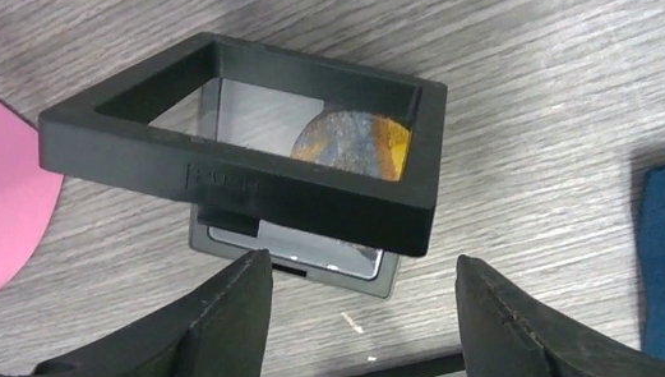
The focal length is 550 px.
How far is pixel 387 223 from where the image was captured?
9.0cm

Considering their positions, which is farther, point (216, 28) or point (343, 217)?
point (216, 28)

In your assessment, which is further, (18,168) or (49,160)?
(18,168)

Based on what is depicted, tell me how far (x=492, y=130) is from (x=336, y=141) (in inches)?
1.87

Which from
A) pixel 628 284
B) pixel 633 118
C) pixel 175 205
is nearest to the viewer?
pixel 633 118

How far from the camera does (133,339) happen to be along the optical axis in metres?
0.087

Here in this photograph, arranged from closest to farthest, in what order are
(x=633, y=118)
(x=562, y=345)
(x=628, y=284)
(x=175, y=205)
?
1. (x=562, y=345)
2. (x=633, y=118)
3. (x=628, y=284)
4. (x=175, y=205)

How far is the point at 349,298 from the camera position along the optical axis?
7.71 inches

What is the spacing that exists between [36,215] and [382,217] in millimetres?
153

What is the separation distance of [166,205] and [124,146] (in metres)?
0.109

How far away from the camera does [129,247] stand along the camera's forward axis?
206mm

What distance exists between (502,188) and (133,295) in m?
0.143

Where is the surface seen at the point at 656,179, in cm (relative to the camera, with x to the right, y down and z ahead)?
(9.1, -0.3, 14.7)

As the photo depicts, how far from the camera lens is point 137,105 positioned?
0.371ft

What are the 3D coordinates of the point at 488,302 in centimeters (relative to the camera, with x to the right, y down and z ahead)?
(3.1, 2.3, 10.7)

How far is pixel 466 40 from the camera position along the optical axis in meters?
0.151

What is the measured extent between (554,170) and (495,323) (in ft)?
0.252

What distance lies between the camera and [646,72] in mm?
144

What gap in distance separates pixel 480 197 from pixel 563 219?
27 mm

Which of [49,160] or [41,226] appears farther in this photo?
[41,226]

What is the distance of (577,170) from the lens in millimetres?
159

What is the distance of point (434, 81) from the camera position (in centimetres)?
15.7

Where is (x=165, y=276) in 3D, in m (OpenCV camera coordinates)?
(-0.062, 0.033, 0.208)
